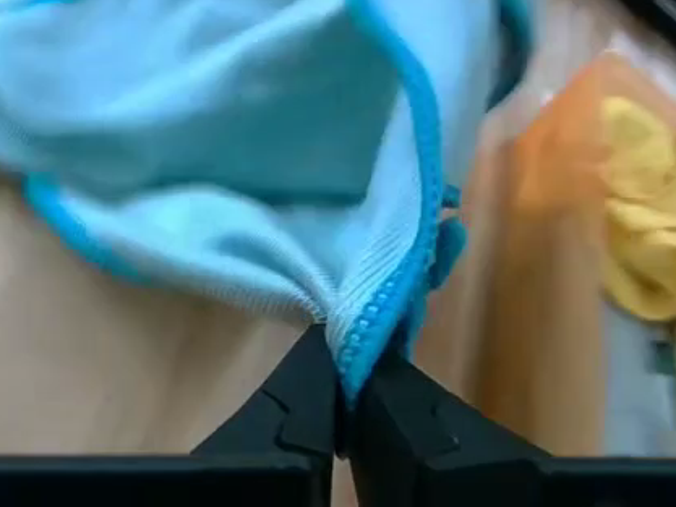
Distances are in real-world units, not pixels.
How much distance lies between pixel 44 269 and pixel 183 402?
6.4 centimetres

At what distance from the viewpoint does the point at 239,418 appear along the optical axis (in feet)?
0.214

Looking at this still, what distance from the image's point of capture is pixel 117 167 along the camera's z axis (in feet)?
0.579

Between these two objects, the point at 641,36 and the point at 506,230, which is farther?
the point at 641,36

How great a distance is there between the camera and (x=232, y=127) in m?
0.179

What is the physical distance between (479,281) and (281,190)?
0.125 metres

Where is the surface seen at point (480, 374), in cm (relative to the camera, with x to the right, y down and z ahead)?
(6.5, 5.6, 24.6)

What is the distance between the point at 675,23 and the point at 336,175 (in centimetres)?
49.1

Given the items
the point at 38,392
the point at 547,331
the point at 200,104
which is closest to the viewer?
the point at 38,392

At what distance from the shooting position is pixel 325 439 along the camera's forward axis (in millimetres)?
61

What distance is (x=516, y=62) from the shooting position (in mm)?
158

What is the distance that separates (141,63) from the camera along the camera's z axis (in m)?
0.190

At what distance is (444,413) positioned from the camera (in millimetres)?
69

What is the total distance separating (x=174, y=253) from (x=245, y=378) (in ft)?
0.185

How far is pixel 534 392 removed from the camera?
0.706 feet

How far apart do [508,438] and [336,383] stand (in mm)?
26

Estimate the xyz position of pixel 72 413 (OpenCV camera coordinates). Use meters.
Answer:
(-0.082, 0.049, 0.154)

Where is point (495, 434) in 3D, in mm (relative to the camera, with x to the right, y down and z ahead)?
(19, 22, 65)

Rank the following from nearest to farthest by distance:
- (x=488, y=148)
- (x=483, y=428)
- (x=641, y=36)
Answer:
(x=483, y=428)
(x=488, y=148)
(x=641, y=36)

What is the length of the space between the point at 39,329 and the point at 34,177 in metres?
0.052

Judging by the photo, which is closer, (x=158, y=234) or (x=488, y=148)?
(x=158, y=234)

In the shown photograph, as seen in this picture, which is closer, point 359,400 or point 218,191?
point 359,400

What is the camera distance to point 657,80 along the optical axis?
1.582ft
